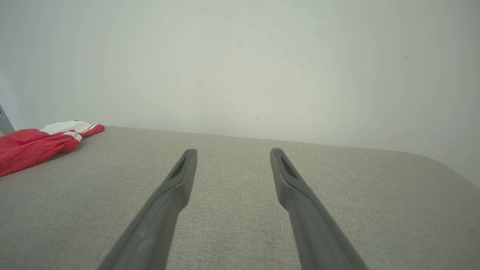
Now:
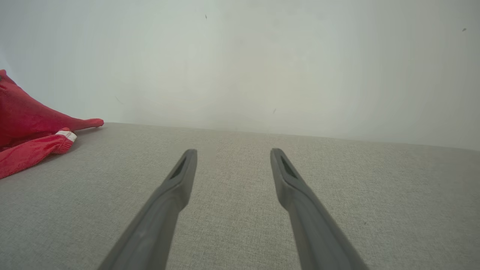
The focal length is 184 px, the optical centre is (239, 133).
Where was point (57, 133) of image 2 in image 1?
[66, 133]
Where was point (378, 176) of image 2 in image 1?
[331, 170]
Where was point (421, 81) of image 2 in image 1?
[374, 97]
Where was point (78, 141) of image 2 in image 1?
[82, 141]
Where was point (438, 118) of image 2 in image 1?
[389, 127]
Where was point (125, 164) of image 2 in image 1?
[131, 160]
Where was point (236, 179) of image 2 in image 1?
[225, 171]
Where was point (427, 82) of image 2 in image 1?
[379, 99]
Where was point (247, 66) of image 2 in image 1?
[234, 80]
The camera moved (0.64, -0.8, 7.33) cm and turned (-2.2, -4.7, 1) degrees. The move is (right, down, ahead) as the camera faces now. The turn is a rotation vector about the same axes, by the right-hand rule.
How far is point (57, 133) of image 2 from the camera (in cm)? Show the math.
Same point in image 1: (66, 133)
Lens distortion: too large to triangulate
Estimated depth ≈ 33.2 cm
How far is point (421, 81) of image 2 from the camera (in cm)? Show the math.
Same point in image 1: (374, 97)
Lens distortion: too large to triangulate
Estimated depth ≈ 39.8 cm
